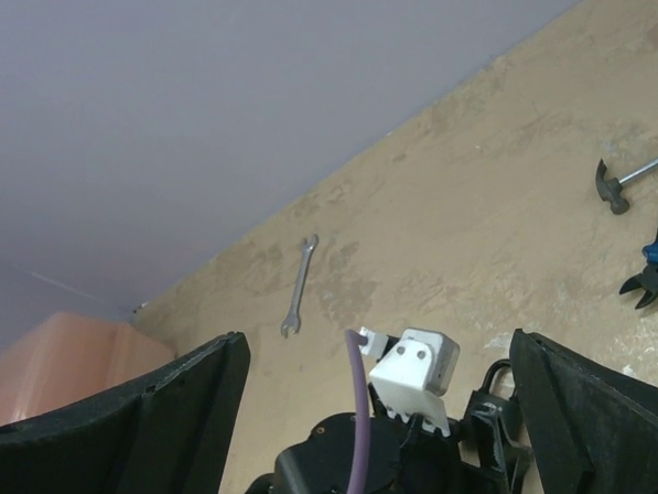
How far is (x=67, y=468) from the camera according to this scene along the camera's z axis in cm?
6.7

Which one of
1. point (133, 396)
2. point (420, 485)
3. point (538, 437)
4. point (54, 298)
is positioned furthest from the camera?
point (54, 298)

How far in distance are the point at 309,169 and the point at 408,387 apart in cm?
57.4

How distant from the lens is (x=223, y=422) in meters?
0.126

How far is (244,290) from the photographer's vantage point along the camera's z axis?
0.854 m

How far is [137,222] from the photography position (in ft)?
2.987

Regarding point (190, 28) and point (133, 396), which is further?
point (190, 28)

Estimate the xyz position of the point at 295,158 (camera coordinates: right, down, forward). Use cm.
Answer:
(-5.3, -14.9, 82.0)

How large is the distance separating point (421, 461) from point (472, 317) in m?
0.235

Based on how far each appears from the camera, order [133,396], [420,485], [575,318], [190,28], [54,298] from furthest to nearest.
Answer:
1. [54,298]
2. [190,28]
3. [575,318]
4. [420,485]
5. [133,396]

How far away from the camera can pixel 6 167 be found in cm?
80.5

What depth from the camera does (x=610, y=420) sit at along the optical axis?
78mm

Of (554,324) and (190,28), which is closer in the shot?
(554,324)

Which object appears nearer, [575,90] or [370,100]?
[575,90]

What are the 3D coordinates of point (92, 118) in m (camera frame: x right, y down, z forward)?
(-0.345, -0.188, 0.744)

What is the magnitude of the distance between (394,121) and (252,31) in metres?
0.253

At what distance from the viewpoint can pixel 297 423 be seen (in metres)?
0.630

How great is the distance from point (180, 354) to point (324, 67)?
0.561 m

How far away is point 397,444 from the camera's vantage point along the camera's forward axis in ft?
0.904

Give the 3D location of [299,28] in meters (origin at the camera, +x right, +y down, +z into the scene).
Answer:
(-0.039, -0.296, 0.655)

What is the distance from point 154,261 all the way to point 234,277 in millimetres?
190

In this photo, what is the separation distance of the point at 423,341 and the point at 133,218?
710 mm

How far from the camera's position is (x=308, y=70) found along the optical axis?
702 mm
